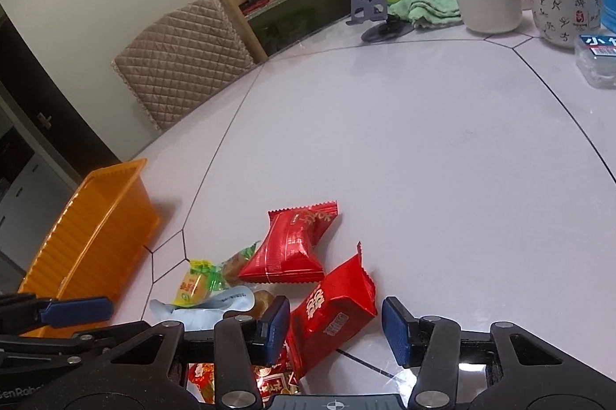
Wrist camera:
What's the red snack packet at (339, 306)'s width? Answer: The red snack packet at (339, 306): about 1.2 in.
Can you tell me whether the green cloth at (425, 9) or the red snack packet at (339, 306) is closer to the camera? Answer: The red snack packet is nearer.
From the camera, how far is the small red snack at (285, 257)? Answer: It's roughly 7.3 in from the lens.
